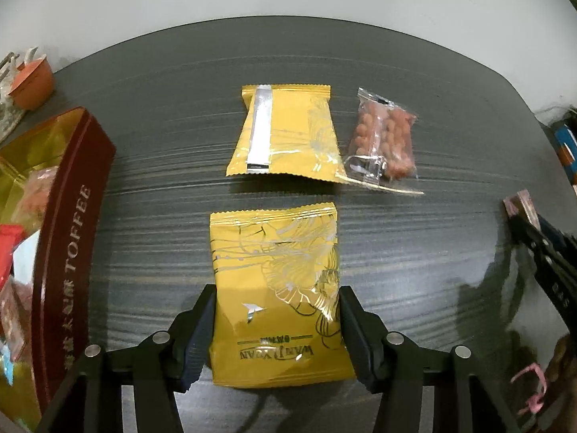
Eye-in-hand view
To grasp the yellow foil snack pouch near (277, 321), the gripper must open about 5 centimetres.
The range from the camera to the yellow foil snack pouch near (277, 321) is 10 centimetres.
